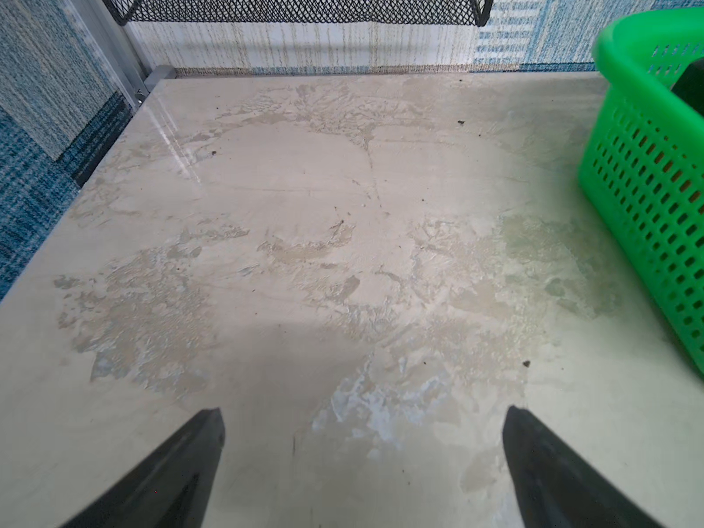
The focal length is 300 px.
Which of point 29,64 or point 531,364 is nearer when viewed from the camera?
point 531,364

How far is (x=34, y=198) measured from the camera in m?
0.279

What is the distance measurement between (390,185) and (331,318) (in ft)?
0.399

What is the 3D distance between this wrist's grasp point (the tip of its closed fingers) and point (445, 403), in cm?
8.4

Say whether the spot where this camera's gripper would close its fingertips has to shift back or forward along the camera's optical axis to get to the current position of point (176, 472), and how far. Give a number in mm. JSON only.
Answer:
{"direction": "back", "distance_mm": 21}

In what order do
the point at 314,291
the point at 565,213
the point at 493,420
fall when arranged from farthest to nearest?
the point at 565,213 > the point at 314,291 > the point at 493,420

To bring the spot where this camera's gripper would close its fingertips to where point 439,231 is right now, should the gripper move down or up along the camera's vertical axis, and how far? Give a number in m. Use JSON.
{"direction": "up", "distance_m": 0.071}

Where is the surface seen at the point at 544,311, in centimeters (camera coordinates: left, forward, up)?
(-12.4, 18.5, -2.8)

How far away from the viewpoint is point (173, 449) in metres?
0.078

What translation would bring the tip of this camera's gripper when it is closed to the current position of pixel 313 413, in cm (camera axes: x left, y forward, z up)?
(2.5, 6.7, -2.8)

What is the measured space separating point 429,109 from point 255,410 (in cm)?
30.1

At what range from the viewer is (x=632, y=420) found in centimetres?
15.1

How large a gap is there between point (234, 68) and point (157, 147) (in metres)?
0.152

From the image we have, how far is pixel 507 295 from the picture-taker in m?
0.192

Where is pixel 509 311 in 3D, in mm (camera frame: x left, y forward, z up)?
(-101, 186, -29)

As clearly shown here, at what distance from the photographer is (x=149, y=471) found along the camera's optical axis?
0.071 meters

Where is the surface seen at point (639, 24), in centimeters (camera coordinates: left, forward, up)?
(-19.2, 18.4, 14.9)

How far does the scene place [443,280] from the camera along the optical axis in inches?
7.93

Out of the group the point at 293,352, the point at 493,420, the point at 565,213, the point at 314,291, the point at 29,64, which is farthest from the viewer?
the point at 29,64

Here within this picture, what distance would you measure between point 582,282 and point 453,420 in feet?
0.418

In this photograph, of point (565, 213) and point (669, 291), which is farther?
point (565, 213)

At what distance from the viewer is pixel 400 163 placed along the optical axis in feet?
0.871

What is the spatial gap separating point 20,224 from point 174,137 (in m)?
0.141

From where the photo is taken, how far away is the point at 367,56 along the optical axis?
361 millimetres

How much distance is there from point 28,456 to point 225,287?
120 millimetres

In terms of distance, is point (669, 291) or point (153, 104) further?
point (153, 104)

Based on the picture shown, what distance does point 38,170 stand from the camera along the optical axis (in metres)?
0.297
